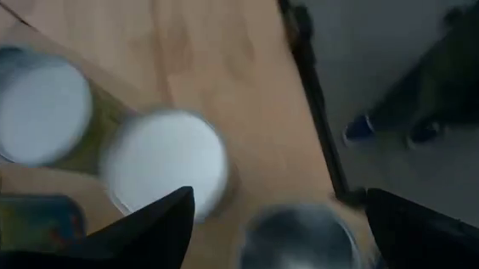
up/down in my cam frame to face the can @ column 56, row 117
up
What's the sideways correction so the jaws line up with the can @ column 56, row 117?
left 12.9 centimeters
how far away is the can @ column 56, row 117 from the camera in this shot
15.7 centimeters
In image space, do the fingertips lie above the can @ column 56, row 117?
no
